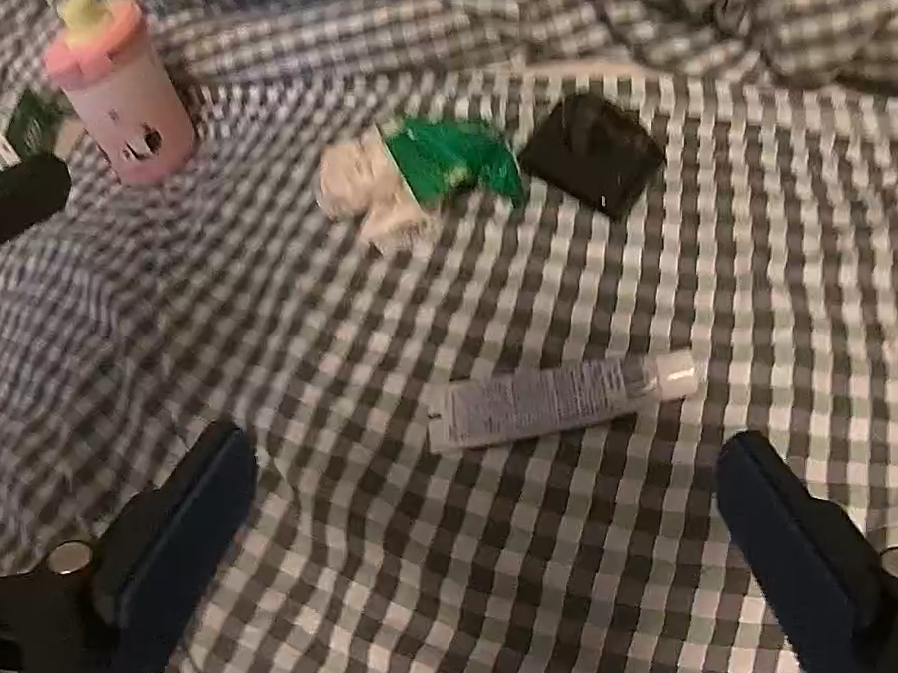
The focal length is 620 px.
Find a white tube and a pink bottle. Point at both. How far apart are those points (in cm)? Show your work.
White tube: pixel (535, 402), depth ≈ 25.2 cm
Pink bottle: pixel (114, 78), depth ≈ 36.6 cm
Offset in the image plane ≈ 34.1 cm
Depth offset = 36.6 - 25.2 = 11.4 cm
Straight-line distance = sqrt(offset in the image plane^2 + depth offset^2) = sqrt(34.1^2 + 11.4^2) = 36.0 cm
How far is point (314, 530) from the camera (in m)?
0.235
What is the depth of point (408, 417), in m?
0.264
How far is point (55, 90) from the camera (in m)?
0.502
